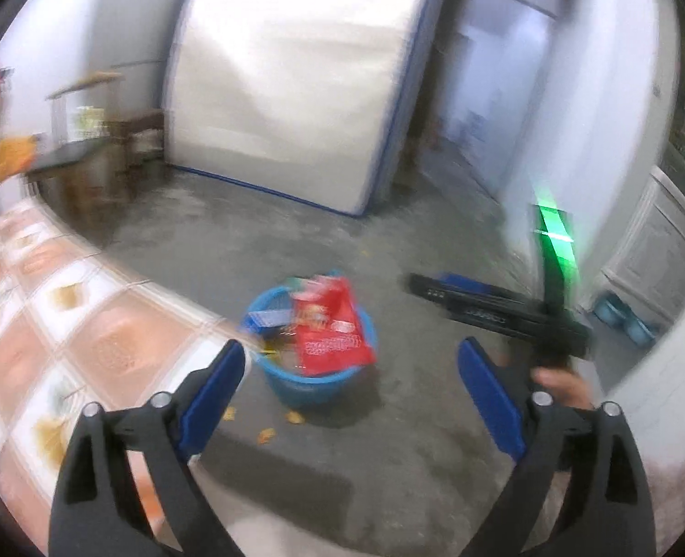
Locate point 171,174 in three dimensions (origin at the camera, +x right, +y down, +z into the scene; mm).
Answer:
(-1095, -648, 1460)

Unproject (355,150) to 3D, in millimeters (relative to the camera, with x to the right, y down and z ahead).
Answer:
(56, -595, 1212)

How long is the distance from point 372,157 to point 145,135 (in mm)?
1162

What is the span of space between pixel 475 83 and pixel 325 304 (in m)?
3.134

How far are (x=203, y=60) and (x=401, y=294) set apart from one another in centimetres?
168.5

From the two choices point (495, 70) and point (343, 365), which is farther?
point (495, 70)

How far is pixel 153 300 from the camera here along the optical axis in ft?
0.650

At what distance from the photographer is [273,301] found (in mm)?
593

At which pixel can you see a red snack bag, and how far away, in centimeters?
(330, 329), 53.3 centimeters

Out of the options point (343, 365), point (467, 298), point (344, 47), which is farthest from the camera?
point (344, 47)

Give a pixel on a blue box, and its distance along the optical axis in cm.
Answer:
(265, 320), 48.9 cm

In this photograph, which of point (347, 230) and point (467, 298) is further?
point (347, 230)

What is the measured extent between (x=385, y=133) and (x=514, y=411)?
1.283m

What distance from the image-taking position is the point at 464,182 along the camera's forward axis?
250.0cm

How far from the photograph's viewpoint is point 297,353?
50.7 centimetres

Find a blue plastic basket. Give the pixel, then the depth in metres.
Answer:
[307,385], 0.470 metres

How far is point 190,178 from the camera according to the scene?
1.443m

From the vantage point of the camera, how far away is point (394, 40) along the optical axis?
0.884 metres

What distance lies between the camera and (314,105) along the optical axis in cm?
114.1

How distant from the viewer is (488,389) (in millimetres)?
82
